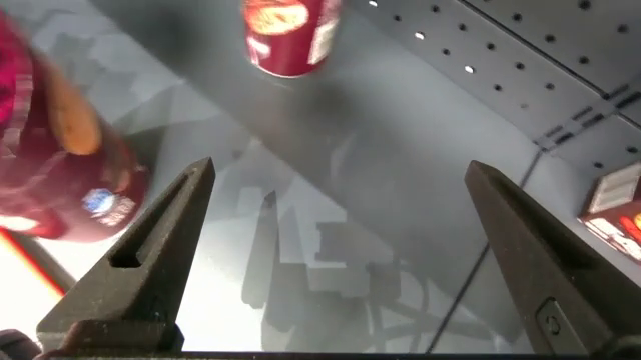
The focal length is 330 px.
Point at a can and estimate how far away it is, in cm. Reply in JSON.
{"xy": [290, 25], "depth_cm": 22.0}
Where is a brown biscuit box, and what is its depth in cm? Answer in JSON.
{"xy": [611, 214], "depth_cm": 22.9}
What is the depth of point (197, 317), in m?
0.183
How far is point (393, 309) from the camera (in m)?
0.202
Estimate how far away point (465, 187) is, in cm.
25.1
